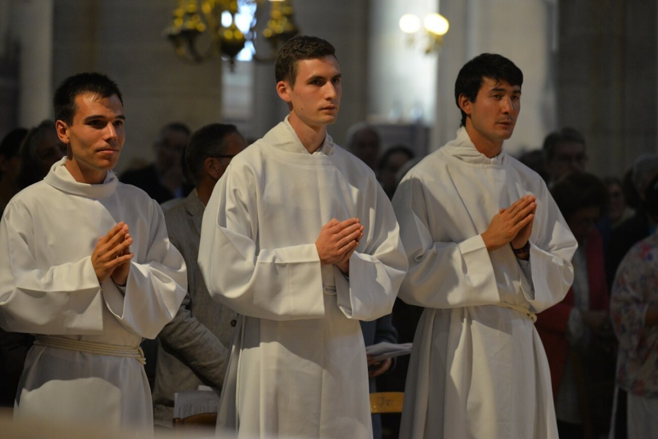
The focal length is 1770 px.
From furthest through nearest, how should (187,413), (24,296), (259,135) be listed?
(259,135) > (187,413) > (24,296)

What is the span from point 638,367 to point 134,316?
13.5 ft

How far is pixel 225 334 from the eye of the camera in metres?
8.78

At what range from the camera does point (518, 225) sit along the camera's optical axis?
303 inches

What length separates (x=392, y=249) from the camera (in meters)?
7.41

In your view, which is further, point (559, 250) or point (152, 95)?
point (152, 95)

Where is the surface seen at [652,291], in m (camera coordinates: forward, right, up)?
(9.92, 1.81, -0.40)

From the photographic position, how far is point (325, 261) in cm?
702

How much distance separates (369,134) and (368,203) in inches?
320

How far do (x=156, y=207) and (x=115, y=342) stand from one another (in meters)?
0.68

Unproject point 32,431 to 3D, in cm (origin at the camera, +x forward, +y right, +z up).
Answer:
(286, -48, -34)

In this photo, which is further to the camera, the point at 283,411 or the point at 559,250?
the point at 559,250

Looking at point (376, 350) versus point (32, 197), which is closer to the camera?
point (32, 197)

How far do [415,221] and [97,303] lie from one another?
1887 millimetres

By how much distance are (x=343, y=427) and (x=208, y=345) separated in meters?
1.42

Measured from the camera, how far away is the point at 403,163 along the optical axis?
51.9ft

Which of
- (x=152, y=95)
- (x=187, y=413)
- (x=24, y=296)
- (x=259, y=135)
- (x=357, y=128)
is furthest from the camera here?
(x=259, y=135)

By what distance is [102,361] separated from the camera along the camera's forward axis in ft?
22.5

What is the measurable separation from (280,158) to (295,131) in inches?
5.6

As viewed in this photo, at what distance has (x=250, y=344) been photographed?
7.15 metres

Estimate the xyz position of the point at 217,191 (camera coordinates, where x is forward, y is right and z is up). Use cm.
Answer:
(729, -46, 12)

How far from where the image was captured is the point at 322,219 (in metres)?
7.29

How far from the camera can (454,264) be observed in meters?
7.82
